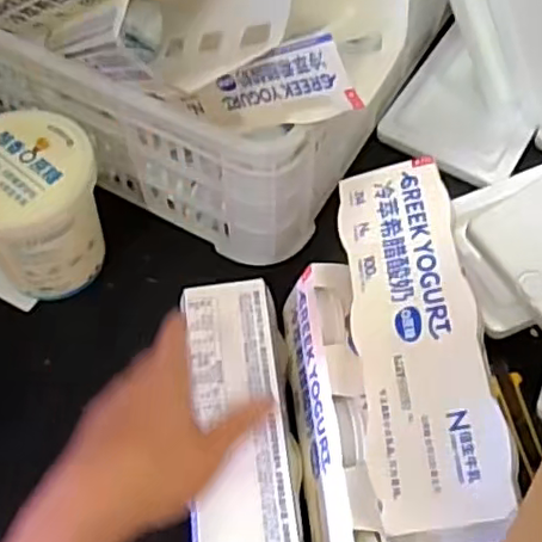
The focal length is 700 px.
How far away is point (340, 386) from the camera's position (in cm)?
51.2

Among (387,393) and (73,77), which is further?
(73,77)

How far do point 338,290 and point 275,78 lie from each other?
0.547 ft

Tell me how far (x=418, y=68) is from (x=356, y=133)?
0.491 feet

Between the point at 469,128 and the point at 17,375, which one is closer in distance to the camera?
the point at 17,375

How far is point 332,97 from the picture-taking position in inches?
19.35

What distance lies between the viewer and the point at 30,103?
65.7 cm

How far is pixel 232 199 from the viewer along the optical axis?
0.597m

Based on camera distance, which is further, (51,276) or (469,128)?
(469,128)

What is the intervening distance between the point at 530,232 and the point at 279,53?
267 millimetres

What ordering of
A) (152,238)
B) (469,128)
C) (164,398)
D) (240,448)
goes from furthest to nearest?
(469,128)
(152,238)
(240,448)
(164,398)

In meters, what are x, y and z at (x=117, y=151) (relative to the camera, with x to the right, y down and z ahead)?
(-0.143, -0.113, 0.657)

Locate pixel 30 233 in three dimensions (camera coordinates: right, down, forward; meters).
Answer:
(-0.185, -0.030, 0.554)

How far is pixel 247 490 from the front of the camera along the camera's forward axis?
1.639 feet

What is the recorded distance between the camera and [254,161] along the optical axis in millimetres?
538

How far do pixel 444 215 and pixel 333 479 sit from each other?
203 millimetres

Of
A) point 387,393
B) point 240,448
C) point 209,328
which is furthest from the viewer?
point 209,328

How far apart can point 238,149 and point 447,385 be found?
22.8 centimetres

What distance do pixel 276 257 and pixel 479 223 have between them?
0.186 m

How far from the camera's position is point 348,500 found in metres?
0.477

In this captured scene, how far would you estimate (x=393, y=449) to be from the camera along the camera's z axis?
0.447 metres

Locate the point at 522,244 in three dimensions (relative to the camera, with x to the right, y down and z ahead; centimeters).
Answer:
(21.3, -2.3, 58.8)

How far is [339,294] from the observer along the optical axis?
53.6 centimetres
